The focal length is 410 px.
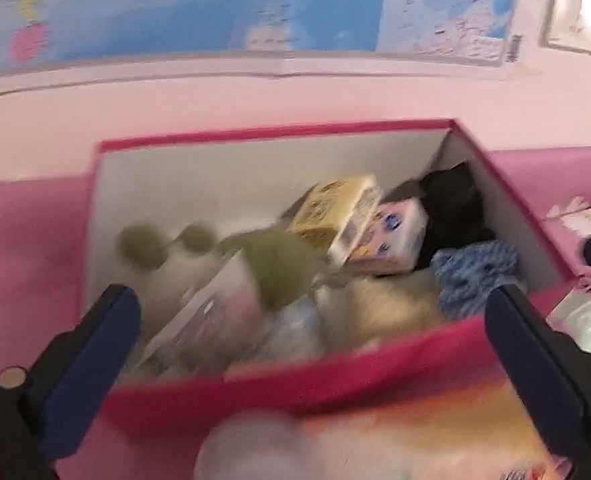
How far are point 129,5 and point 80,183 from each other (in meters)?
0.16

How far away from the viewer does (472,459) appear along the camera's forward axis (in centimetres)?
15.6

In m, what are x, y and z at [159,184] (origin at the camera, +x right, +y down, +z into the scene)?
(-0.085, -0.033, 0.245)

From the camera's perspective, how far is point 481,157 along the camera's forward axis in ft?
0.93

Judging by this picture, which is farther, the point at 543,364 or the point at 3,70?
the point at 3,70

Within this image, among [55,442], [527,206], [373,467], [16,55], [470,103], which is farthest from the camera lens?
[470,103]

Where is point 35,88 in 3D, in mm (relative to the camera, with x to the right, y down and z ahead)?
(-173, -92, 217)

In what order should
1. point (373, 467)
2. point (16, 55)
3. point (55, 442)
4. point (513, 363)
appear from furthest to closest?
1. point (16, 55)
2. point (373, 467)
3. point (513, 363)
4. point (55, 442)

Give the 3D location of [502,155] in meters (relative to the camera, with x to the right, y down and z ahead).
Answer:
(0.194, -0.075, 0.345)

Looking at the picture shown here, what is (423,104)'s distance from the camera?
29.2 cm

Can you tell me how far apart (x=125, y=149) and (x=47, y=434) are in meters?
0.20

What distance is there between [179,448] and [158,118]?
209mm

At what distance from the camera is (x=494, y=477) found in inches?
5.78

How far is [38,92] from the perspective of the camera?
0.22 m

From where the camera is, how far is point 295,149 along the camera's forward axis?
26.7 centimetres

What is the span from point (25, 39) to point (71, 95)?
5.1 cm

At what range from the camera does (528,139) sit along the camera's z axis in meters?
0.34

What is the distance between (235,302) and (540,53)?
0.33 m

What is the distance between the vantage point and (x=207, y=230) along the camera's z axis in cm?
21.5

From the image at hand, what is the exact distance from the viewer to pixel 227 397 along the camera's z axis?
0.546 feet

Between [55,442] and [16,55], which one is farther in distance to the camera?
[16,55]
